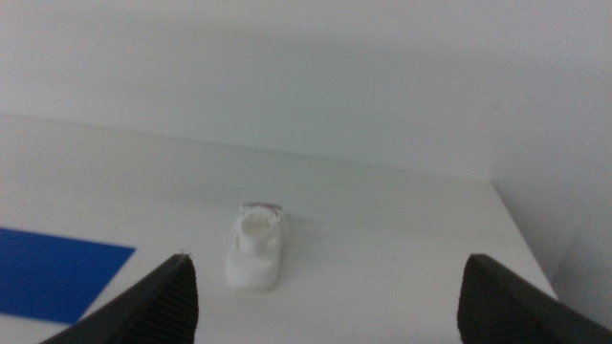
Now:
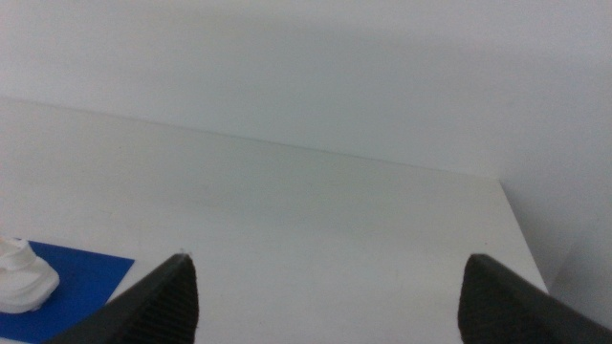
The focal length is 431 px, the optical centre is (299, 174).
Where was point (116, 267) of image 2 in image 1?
[117, 253]
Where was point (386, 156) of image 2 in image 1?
[381, 159]
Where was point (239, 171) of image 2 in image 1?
[237, 173]
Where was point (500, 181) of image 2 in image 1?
[492, 181]
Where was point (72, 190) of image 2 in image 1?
[74, 190]
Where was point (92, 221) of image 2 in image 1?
[93, 215]
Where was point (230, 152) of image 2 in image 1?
[229, 157]
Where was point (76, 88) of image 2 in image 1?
[78, 101]
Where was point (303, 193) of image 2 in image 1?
[300, 191]
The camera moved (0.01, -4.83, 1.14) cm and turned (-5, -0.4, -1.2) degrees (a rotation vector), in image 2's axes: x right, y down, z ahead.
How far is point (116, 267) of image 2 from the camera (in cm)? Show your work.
Match in image 1: (117, 253)
Lens distortion: small
Corrected for the turn = (117, 253) rotated by (5, 0.4, 1.2) degrees = (121, 211)
Disparity in y = 211 - 267 = -56 px
Pixels from centre = 211 - 174 = 37 px
Depth = (focal length · move down - pixels from centre · move ahead) / disparity = (431 · (-4.83) - 37 · 1.14) / (-56) = (-2081.73 - 42.18) / (-56) = -2123.91 / (-56) = 37.9 cm
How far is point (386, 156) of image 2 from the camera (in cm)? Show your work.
Match in image 1: (381, 159)
Lens distortion: small
Corrected for the turn = (381, 159) rotated by (5, 0.4, 1.2) degrees = (385, 123)
Disparity in y = 123 - 156 = -33 px
Pixels from centre = 123 - 174 = -51 px
Depth = (focal length · move down - pixels from centre · move ahead) / disparity = (431 · (-4.83) - (-51) · 1.14) / (-33) = (-2081.73 - (-58.14)) / (-33) = -2023.59 / (-33) = 61.3 cm
